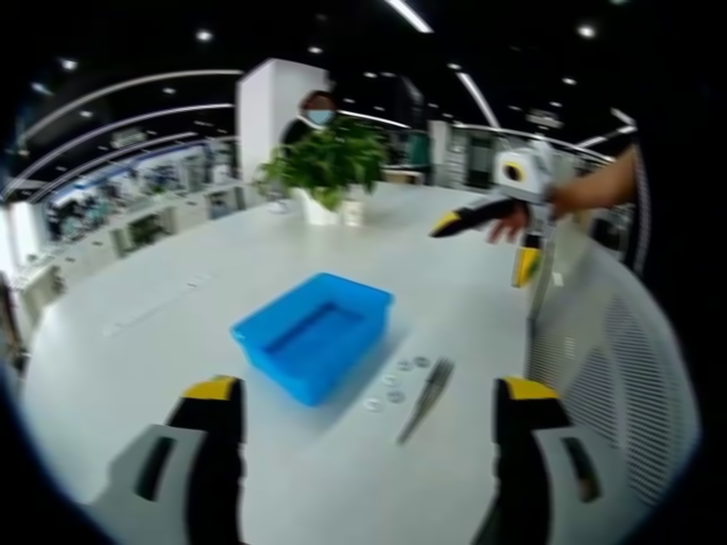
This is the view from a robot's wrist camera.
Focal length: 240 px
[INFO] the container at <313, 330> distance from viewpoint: 312 mm
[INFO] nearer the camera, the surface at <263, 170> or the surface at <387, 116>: The surface at <263, 170>
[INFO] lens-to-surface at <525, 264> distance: 260 mm
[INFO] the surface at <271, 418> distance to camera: 194 mm
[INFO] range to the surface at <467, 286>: 417 mm
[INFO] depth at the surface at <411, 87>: 1380 mm
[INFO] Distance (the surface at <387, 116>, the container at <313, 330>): 5126 mm
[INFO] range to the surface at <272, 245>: 609 mm
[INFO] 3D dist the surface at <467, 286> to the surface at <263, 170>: 675 mm
